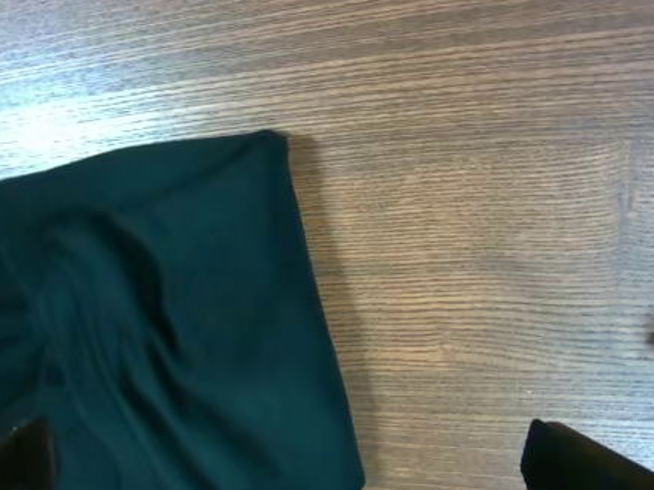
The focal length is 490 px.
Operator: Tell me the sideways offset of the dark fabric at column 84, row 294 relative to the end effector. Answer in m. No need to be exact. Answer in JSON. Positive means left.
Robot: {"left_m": 0.12}
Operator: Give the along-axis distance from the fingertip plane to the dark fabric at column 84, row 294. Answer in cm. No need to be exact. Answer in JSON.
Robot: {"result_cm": 16}
